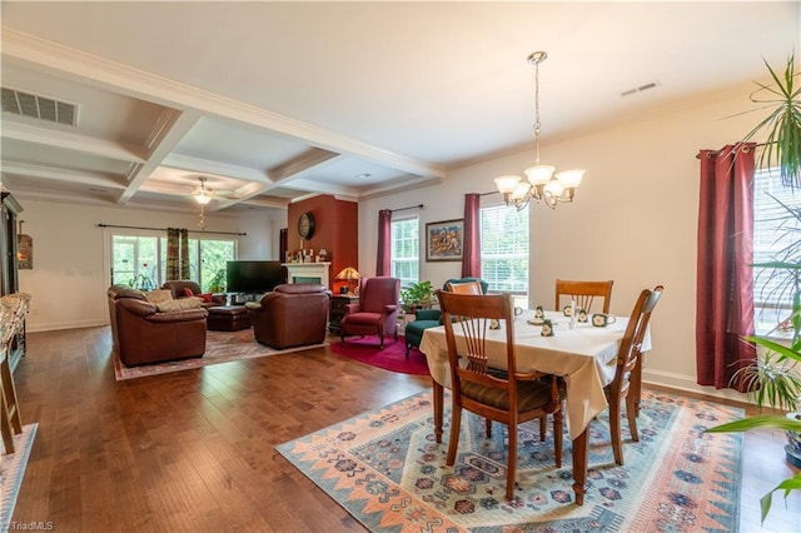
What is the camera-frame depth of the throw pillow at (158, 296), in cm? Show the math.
Edges: (147, 299), (171, 292)
Real span across the line of sight: about 36.3 cm
Apparent span = sqrt((171 - 147)^2 + (299 - 292)^2) = 25 px
Focal length: about 350 px
Depth = focal length * real span / apparent span = 350 * 36.3 / 25 = 508.2 cm
